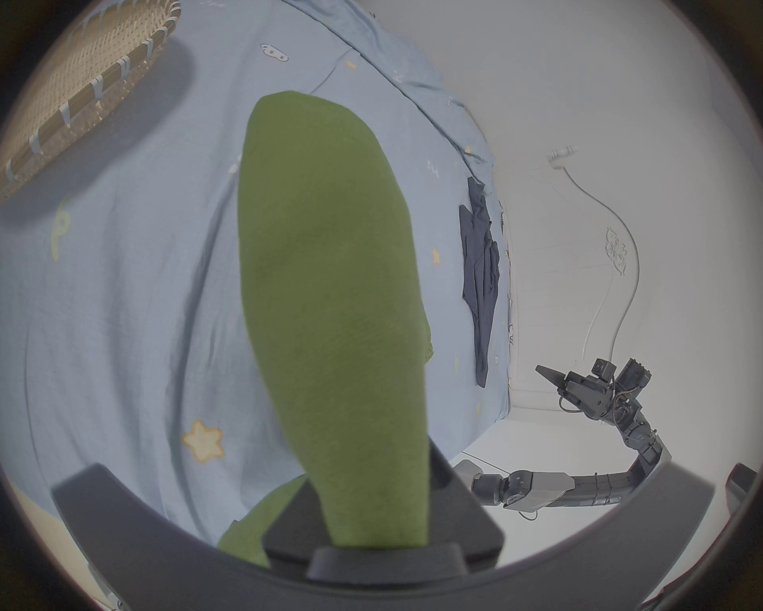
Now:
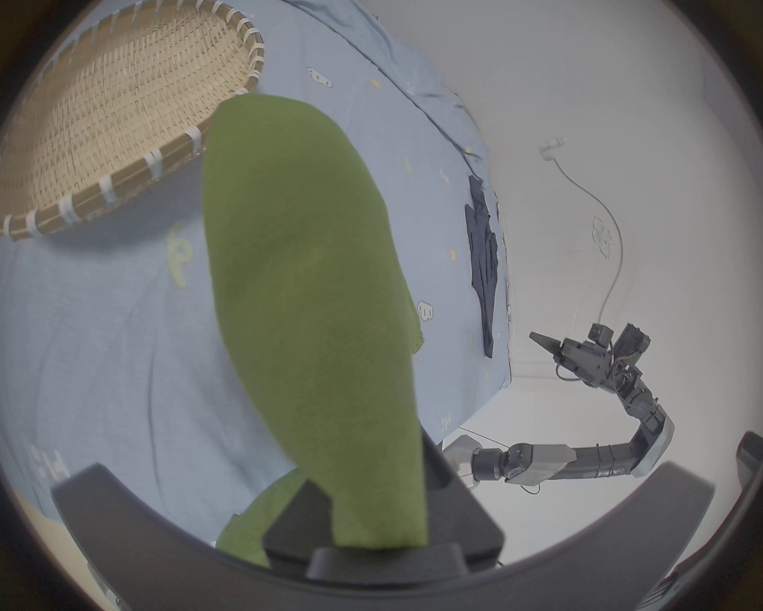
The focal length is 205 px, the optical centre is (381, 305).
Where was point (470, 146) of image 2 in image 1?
[470, 146]
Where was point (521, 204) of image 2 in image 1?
[528, 215]
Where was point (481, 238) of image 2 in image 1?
[478, 244]
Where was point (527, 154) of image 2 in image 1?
[535, 163]
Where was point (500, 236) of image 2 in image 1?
[503, 248]
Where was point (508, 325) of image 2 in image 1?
[509, 348]
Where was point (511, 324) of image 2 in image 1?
[512, 347]
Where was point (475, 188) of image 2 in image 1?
[475, 191]
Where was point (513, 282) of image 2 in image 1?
[517, 299]
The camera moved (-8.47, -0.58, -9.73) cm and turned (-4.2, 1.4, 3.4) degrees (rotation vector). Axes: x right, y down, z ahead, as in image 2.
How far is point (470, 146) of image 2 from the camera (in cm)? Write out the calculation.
Same point in image 1: (470, 146)
Lens distortion: too large to triangulate
Depth by eye: about 67.9 cm
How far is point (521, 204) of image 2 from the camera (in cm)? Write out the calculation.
Same point in image 1: (528, 215)
Lens distortion: too large to triangulate
Depth by eye: about 98.4 cm
